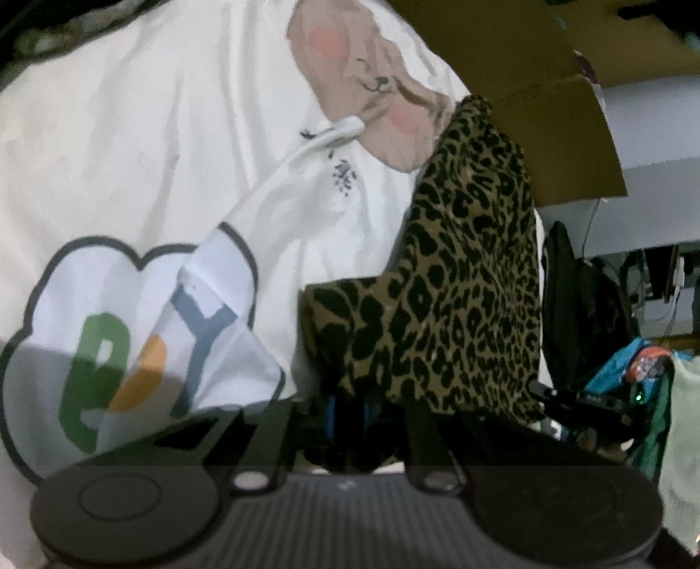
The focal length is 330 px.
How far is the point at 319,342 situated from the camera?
142mm

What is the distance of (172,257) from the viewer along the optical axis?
0.11 meters

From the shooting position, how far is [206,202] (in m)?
0.12

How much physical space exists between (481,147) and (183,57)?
0.29 m

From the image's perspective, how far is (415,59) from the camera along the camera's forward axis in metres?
0.27

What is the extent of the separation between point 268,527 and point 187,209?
11.3cm

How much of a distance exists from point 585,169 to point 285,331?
21.41 inches

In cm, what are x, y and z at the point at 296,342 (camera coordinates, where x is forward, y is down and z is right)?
(14.4, 1.7, -2.4)

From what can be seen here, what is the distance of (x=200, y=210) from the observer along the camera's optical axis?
0.382 feet

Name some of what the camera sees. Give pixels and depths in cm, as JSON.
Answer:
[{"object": "white cartoon-print bed sheet", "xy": [131, 131], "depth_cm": 9.3}, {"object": "white printed cloth", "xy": [209, 315], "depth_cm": 10.2}, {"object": "leopard-print garment", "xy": [464, 285], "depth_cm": 25.0}]

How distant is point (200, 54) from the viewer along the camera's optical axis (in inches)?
4.49

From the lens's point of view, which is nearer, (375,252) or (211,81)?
(211,81)

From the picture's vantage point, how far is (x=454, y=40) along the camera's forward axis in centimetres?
34.8

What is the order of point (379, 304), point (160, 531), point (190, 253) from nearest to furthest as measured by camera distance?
point (160, 531) < point (190, 253) < point (379, 304)

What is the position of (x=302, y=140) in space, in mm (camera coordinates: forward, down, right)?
(156, -87, -26)

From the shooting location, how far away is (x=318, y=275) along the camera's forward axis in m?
0.15

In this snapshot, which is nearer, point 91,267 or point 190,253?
point 91,267

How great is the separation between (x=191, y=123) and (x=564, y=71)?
508 mm
